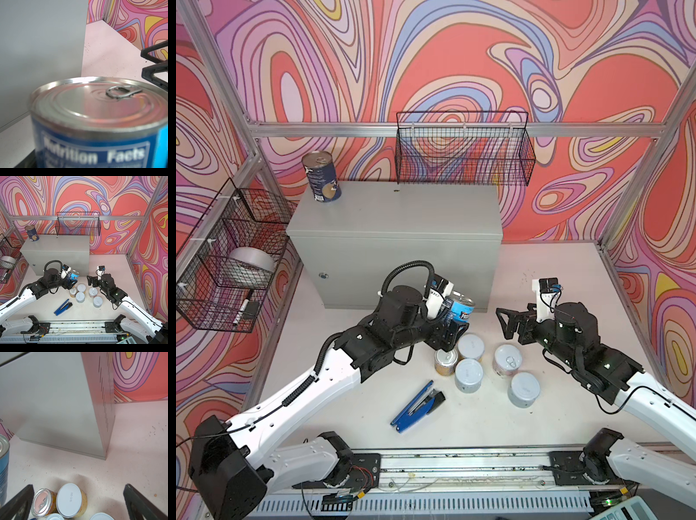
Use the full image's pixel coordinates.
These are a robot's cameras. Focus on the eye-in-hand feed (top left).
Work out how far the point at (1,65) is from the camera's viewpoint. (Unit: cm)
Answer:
It's roughly 17.2 cm from the lens.
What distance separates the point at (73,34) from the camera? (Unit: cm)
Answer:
About 20.5 cm from the camera.
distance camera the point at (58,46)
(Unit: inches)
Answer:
About 8.1 in from the camera.
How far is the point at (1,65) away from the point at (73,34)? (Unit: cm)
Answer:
Roughly 13.2 cm in a straight line.
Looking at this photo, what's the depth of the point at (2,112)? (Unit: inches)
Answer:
Looks like 10.0 in.
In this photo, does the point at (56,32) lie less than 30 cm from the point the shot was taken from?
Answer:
yes
